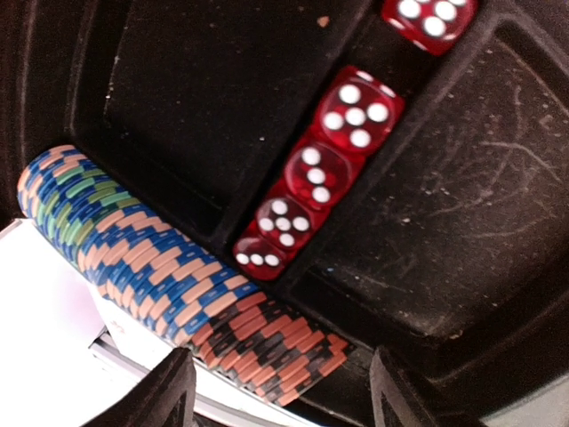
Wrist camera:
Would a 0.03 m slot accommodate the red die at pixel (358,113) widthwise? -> yes
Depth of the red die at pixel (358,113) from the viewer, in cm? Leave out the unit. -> 5.9
